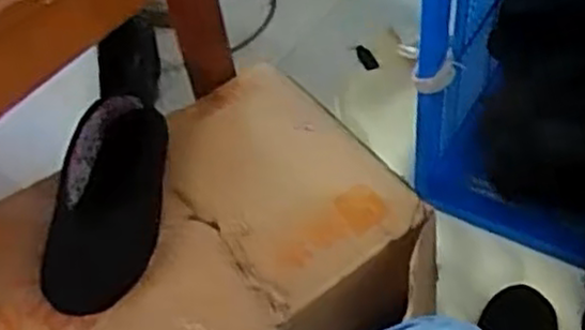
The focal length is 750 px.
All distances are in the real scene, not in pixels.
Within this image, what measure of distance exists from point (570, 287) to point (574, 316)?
44mm

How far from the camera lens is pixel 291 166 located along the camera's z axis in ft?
2.849

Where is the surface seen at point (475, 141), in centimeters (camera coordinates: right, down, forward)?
(27.9, -3.3, 112.5)

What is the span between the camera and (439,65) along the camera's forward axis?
3.081 feet

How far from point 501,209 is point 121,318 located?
0.587 meters

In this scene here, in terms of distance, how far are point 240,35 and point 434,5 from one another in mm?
642

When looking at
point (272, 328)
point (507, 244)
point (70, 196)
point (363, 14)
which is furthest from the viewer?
point (363, 14)

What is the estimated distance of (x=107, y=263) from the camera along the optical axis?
785 millimetres

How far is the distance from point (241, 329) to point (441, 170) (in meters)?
0.498

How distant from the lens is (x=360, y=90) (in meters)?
1.334

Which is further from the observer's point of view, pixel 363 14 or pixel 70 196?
pixel 363 14

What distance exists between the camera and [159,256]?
2.627ft

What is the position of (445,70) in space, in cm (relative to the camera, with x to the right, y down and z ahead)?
(19.6, -12.1, 94.7)

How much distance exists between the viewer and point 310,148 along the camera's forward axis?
87.6 centimetres

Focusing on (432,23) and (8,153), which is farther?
(8,153)

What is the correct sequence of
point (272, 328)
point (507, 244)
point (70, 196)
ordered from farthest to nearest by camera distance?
point (507, 244) → point (70, 196) → point (272, 328)

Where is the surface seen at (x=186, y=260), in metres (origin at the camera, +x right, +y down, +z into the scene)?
(-0.099, 0.092, 0.798)

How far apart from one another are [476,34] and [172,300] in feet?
1.750

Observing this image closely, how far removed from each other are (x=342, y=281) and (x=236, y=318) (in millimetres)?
108

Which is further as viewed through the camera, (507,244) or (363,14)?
(363,14)

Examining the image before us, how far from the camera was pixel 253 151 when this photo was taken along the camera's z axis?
890 mm

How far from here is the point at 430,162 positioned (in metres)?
1.150

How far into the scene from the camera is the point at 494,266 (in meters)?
1.063
